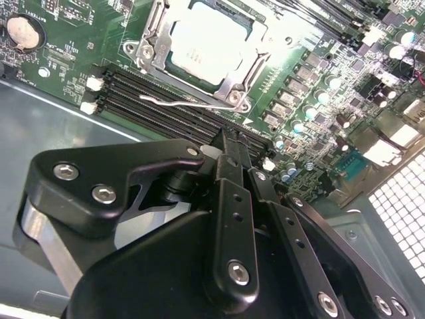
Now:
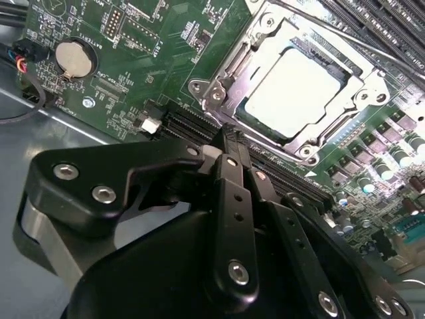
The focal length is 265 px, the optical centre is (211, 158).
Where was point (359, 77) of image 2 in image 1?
[263, 23]
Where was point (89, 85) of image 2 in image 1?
[42, 56]
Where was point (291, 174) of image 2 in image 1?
[230, 123]
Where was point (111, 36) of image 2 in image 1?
[52, 10]
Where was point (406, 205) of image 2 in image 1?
[339, 143]
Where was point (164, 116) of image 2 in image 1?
[104, 75]
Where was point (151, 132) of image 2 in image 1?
[95, 90]
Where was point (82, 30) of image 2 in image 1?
[27, 6]
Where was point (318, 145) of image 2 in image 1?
[244, 90]
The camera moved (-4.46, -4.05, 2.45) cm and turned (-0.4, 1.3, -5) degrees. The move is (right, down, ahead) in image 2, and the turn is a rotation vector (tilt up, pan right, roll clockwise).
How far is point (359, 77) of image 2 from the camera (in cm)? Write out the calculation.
Same point in image 1: (263, 23)
Lens distortion: small
With the camera's turn undone = (263, 23) rotated by (0.4, -1.3, 5) degrees = (269, 26)
Disparity in x = 269 − 359 = -90 px
Pixels from centre = 269 − 211 = 58 px
Depth = (focal length × move right − pixels from centre × move ahead) / disparity = (265 × (-4.46) − 58 × 2.45) / (-90) = (-1181.9 − 142.1) / (-90) = -1324 / (-90) = 14.7 cm
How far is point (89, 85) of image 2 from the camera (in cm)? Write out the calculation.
Same point in image 1: (42, 56)
Lens distortion: small
With the camera's turn undone = (42, 56) rotated by (0.4, -1.3, 5) degrees = (43, 37)
Disparity in y = 37 − 85 = -48 px
Pixels from centre = 37 − 158 = -121 px
Depth = (focal length × move down − pixels from centre × move ahead) / disparity = (265 × (-4.05) − (-121) × 2.45) / (-48) = (-1073.25 − (-296.45)) / (-48) = -776.8 / (-48) = 16.2 cm
